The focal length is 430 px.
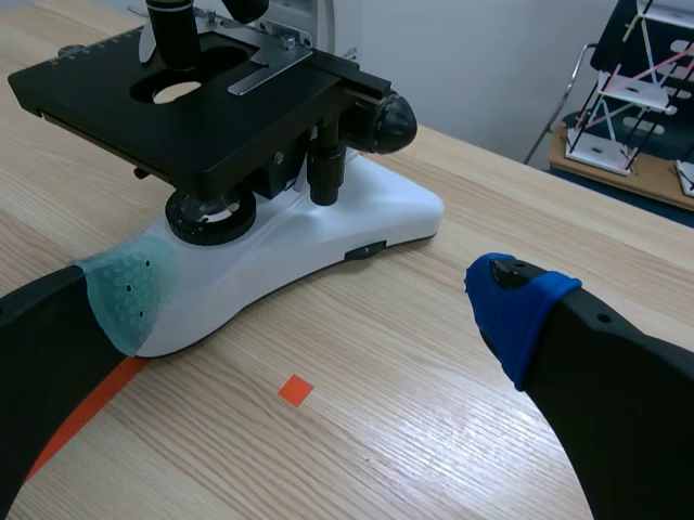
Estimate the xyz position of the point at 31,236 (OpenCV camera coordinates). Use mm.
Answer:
(-297, -20, 386)

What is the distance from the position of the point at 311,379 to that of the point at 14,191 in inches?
14.25

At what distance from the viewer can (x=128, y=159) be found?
204 mm

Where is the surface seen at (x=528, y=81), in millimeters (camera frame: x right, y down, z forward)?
(549, -554, 1322)

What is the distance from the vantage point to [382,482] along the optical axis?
281mm

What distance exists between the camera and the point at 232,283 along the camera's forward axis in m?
0.311

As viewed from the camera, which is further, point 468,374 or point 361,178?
point 361,178

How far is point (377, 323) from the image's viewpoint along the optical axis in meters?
0.362

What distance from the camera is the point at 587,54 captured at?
118.3 cm

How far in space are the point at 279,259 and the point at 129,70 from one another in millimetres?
160

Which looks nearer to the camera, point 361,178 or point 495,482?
point 495,482

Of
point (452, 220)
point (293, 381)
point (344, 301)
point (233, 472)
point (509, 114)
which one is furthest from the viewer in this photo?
point (509, 114)

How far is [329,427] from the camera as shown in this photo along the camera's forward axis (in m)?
0.302

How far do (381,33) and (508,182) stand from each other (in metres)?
1.025

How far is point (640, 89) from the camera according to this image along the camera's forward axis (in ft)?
3.326

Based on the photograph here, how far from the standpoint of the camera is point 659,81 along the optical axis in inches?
39.84

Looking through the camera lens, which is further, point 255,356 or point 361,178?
point 361,178

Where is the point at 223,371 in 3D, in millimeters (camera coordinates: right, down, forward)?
(-99, 86, 321)

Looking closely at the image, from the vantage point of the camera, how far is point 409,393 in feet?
1.063

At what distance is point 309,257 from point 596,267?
29.7 centimetres

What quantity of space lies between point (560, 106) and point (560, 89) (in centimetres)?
14.8

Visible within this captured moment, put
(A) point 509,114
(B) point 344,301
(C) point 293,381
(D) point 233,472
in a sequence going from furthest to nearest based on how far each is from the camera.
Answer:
(A) point 509,114
(B) point 344,301
(C) point 293,381
(D) point 233,472

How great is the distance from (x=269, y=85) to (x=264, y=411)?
0.219m
